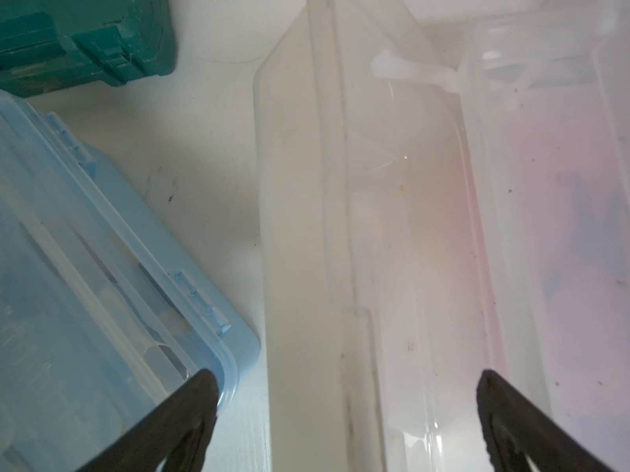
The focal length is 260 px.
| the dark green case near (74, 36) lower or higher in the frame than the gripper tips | higher |
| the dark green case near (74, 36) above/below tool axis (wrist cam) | up 0.125 m |
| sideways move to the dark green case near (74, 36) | left 0.220 m |
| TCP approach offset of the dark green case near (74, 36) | 0.194 m |
